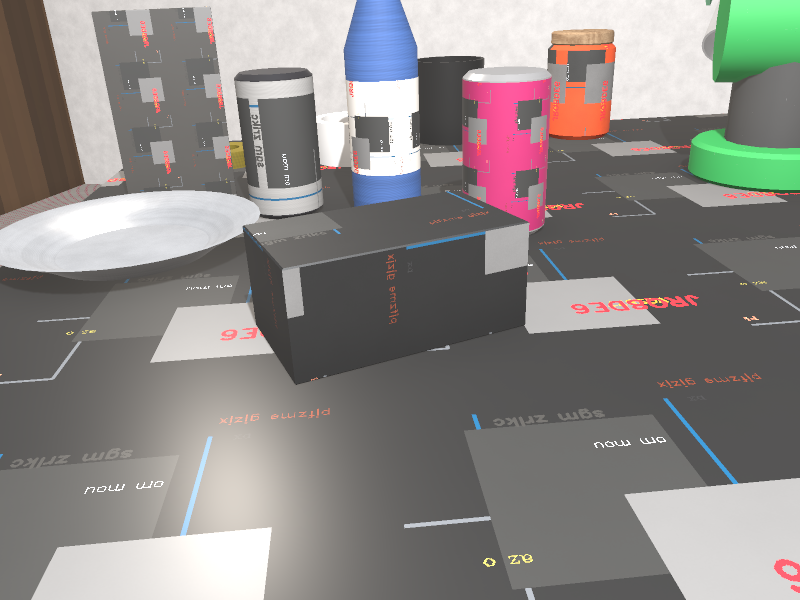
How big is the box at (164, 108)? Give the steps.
Physical size ≈ 15.6 cm
Endpoints: (150, 9), (176, 190)
Apparent size = √((176 - 150)² + (190 - 9)²) = 183 px
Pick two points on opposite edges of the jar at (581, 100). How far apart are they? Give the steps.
Physical size ≈ 12.9 cm
Endpoints: (581, 29), (581, 139)
Apparent size = 139 - 29 = 110 px
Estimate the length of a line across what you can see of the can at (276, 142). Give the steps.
Physical size ≈ 6.3 cm
Endpoints: (243, 146), (317, 139)
Apparent size = √((317 - 243)² + (146 - 139)²) = 74 px
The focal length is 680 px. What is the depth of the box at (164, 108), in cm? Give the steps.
Depth = focal length · physical size / apparent size = 680 · 15.6 / 183 = 58.0 cm
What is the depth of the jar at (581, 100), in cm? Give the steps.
Depth = focal length · physical size / apparent size = 680 · 12.9 / 110 = 79.7 cm
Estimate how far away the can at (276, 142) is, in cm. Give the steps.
Depth = focal length · physical size / apparent size = 680 · 6.3 / 74 = 57.9 cm
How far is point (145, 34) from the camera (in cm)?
58.4
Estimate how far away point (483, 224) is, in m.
0.365
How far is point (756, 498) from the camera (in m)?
0.254
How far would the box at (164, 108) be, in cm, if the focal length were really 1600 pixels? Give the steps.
Depth = focal length · physical size / apparent size = 1600 · 15.6 / 183 = 136.4 cm
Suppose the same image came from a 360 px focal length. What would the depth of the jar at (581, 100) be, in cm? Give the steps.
Depth = focal length · physical size / apparent size = 360 · 12.9 / 110 = 42.2 cm
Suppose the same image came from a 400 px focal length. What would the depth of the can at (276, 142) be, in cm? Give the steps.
Depth = focal length · physical size / apparent size = 400 · 6.3 / 74 = 34.1 cm
